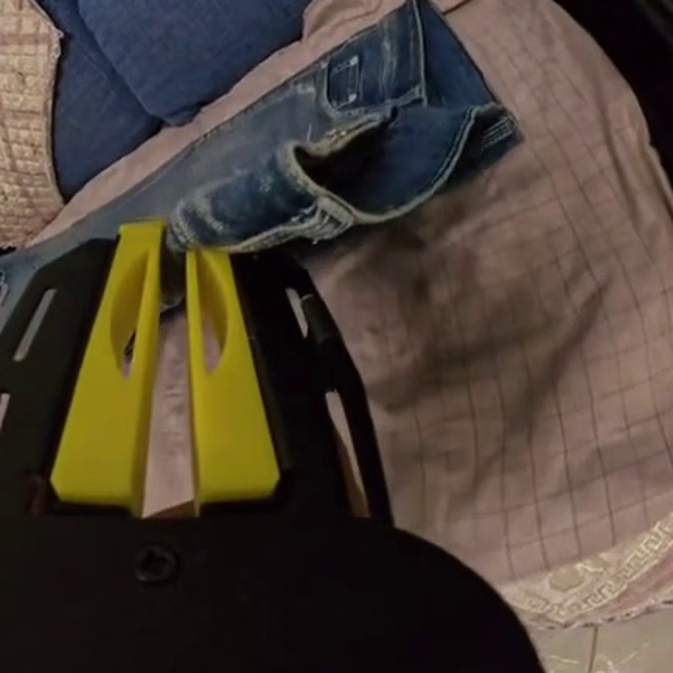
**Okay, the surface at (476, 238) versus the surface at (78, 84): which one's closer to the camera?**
The surface at (476, 238).

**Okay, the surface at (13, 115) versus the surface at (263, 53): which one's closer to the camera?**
The surface at (263, 53).

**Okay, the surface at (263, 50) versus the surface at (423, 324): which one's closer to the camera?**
The surface at (423, 324).

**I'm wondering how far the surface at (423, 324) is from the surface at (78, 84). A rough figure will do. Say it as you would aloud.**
Thirty-five inches.

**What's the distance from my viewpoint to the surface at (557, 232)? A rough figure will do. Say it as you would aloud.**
Thirteen inches.

